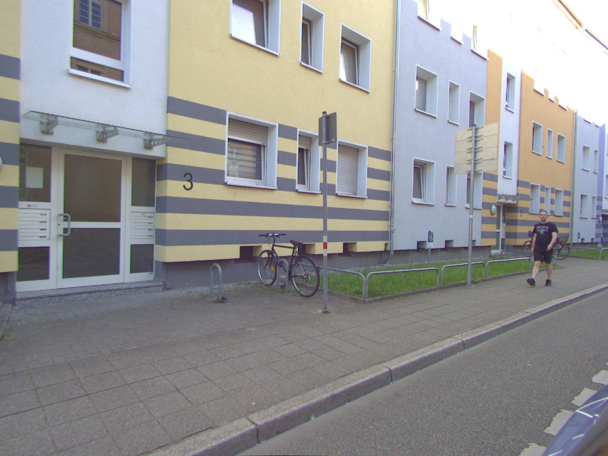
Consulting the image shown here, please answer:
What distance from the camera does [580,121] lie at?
71.4 feet

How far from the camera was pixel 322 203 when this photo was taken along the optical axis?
9.12 m

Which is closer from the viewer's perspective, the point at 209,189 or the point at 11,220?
the point at 11,220

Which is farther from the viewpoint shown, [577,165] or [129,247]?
[577,165]

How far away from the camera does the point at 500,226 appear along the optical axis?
1682cm

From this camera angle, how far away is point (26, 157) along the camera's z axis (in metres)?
5.30

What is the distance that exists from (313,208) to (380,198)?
8.84 ft

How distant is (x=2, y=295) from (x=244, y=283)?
3813mm

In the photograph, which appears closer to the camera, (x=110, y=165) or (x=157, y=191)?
(x=157, y=191)

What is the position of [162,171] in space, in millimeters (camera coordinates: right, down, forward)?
(-2498, -961, 6504)

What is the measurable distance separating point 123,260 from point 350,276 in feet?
14.4

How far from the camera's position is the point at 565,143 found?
20.9 m

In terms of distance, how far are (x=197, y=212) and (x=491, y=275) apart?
7.35 m

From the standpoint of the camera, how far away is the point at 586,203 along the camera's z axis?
23.6 metres

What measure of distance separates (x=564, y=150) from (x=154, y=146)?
2227 cm

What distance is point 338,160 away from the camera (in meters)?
9.79

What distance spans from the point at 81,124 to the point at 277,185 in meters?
3.84

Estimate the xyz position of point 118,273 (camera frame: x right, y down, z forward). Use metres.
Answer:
(-3.18, 0.75, 6.29)

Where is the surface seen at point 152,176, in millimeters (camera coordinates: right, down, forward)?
(-2714, -897, 6631)

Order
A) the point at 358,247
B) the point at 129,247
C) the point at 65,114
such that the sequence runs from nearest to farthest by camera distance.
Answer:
the point at 65,114
the point at 129,247
the point at 358,247

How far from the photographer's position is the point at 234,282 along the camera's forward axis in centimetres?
738

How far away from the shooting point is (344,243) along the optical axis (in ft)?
34.3

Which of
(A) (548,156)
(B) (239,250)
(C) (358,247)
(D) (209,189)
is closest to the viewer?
(D) (209,189)
